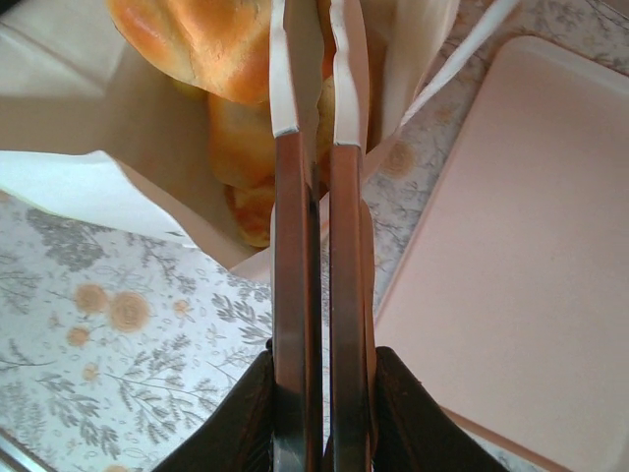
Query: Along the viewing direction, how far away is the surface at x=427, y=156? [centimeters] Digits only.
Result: 38.5
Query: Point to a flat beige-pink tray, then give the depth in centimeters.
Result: x=521, y=246, 37.3 centimetres
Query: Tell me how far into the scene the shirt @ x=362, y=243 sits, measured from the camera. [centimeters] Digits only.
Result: shirt not visible
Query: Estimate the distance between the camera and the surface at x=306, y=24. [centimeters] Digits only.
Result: 10.7
